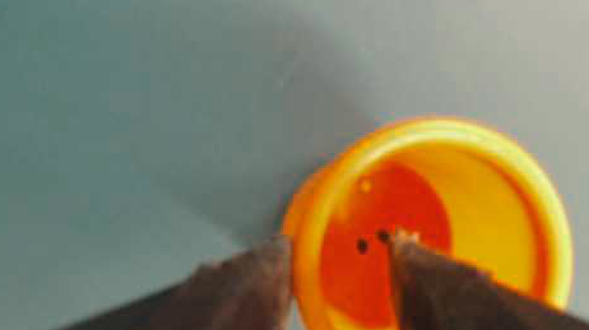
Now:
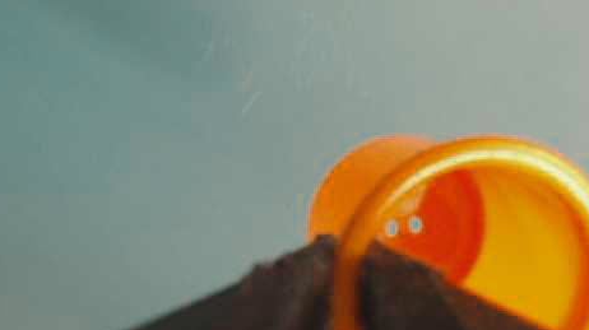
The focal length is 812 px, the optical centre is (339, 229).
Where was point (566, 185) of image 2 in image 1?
moved
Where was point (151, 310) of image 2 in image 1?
out of view
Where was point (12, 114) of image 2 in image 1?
out of view
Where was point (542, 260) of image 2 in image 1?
moved
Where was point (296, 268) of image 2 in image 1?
on the gripper
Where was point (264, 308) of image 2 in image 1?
on the gripper
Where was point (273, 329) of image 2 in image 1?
on the gripper
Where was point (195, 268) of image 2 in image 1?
hidden
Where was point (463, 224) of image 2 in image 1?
moved
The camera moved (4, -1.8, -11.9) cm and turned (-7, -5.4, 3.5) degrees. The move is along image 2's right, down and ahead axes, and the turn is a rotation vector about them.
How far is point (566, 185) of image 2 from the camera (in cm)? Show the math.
Match in image 1: it moved, so can't triangulate
Depth ≈ 15.2 cm
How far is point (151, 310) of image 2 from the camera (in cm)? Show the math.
Match in image 1: out of view, so can't triangulate
Depth ≈ 34.3 cm
